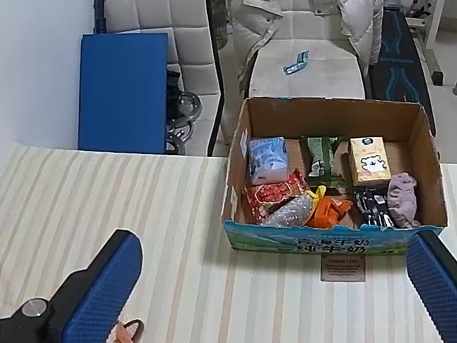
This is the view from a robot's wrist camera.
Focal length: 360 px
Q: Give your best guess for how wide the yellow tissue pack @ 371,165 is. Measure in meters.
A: 0.067
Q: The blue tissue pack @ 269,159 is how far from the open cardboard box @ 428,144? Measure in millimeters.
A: 278
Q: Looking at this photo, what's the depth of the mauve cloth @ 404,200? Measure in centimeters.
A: 56.4
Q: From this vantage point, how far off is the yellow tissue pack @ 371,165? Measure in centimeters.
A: 61.0
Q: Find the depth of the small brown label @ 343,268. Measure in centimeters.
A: 54.8
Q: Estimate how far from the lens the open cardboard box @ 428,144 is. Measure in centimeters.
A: 57.9
